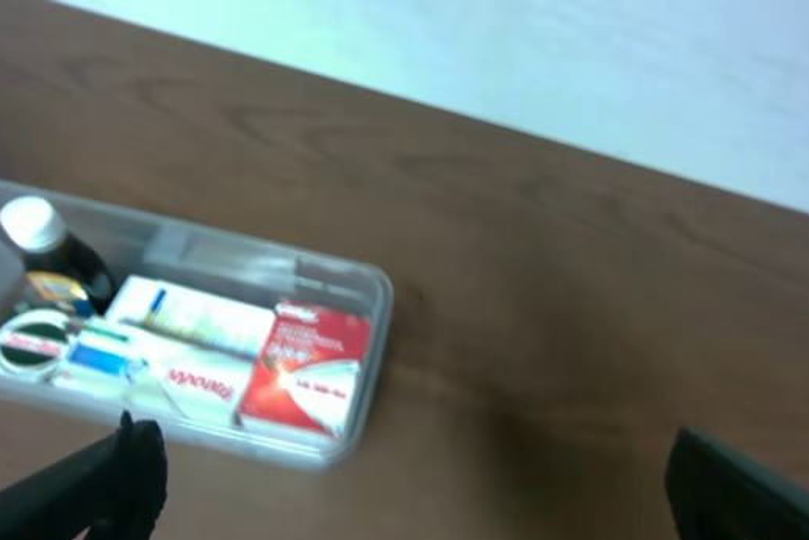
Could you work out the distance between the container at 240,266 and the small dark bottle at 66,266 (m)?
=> ~0.117 m
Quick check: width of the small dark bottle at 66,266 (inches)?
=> ~1.7 in
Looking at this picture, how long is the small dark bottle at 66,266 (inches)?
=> ~3.9 in
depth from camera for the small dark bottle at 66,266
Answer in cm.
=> ~35.5 cm
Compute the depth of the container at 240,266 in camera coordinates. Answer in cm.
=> ~38.3 cm
